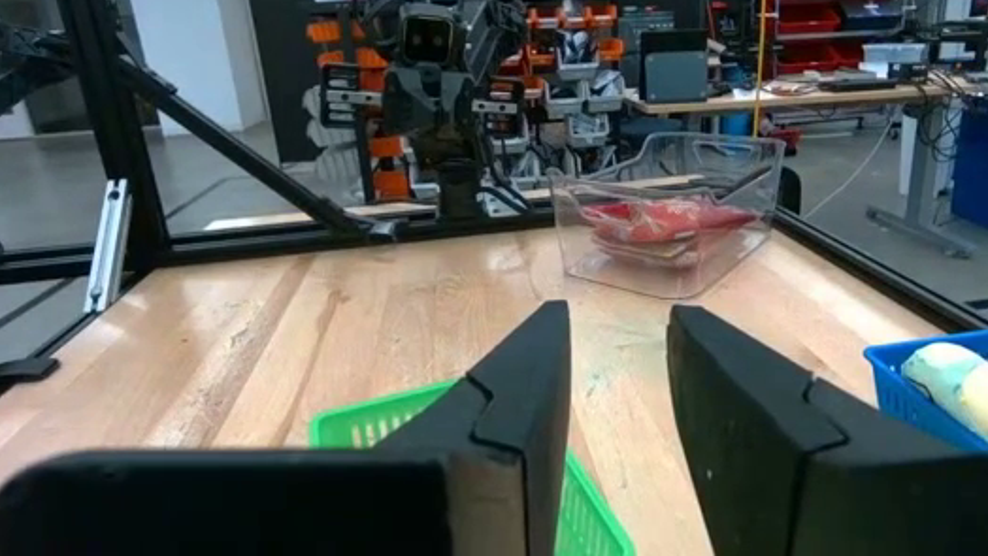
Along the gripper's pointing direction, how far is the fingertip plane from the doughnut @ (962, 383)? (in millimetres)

around 142 millimetres

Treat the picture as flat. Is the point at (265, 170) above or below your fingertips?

above

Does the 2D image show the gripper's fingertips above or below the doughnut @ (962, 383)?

above

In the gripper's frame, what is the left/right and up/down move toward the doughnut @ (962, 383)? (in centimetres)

right 18.1 centimetres, then down 11.7 centimetres

